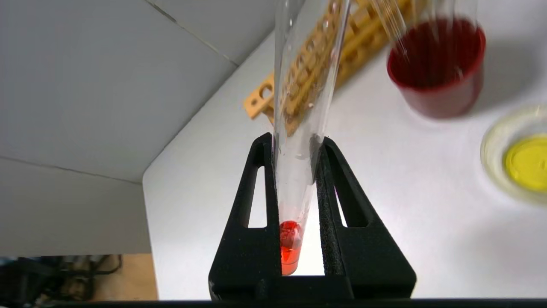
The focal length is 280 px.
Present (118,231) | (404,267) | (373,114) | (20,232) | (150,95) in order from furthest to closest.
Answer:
(118,231) → (20,232) → (150,95) → (373,114) → (404,267)

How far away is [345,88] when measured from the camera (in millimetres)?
412

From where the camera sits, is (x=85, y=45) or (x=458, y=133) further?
(x=85, y=45)

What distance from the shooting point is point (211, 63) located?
57.1 centimetres

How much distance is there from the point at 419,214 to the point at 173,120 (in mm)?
535

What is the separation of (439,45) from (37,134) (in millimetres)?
671

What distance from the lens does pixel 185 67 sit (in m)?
0.56

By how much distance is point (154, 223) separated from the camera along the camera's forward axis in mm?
636

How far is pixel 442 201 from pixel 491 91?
132 mm

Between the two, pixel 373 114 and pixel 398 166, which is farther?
pixel 373 114

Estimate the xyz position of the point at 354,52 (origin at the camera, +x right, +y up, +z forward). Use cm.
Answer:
(12.4, 14.6, 40.6)

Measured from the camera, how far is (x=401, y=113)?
1.157ft

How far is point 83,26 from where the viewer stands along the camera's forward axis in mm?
432

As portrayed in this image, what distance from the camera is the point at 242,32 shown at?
0.54 m

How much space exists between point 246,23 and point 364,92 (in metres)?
0.28

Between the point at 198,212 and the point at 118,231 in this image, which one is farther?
the point at 118,231

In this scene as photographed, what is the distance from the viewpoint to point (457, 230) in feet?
0.93

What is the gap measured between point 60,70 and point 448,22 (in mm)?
565

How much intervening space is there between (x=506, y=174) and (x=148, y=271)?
2231 millimetres

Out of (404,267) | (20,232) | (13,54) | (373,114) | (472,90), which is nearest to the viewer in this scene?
(404,267)

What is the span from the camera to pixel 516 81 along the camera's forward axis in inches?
11.32

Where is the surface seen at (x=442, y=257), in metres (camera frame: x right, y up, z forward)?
(0.179, -0.110, 0.285)

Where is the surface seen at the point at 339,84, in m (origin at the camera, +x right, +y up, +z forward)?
(0.104, 0.102, 0.414)
